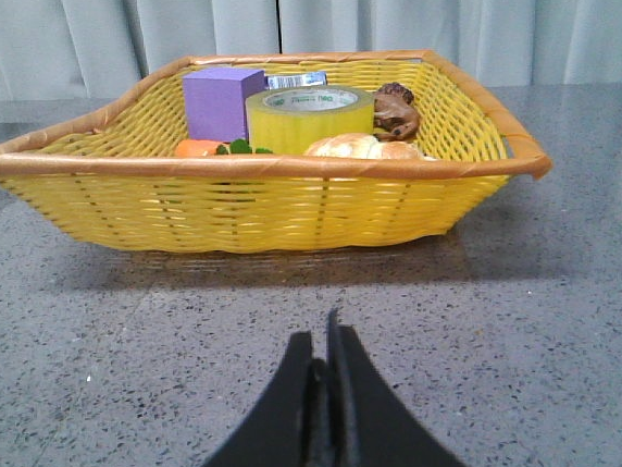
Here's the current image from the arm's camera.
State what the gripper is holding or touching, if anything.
The gripper isn't holding or touching anything.
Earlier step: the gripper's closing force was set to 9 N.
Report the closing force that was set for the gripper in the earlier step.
The closing force was set to 9 N.
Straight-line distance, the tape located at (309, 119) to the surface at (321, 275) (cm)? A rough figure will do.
15cm
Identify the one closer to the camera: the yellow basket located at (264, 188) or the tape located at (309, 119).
the yellow basket
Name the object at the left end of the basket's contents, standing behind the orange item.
A purple box
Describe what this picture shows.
A yellow woven basket with a brown rim sits on a speckled grey surface, holding a purple box, a roll of tape and several other items, with a dark gripper in the foreground.
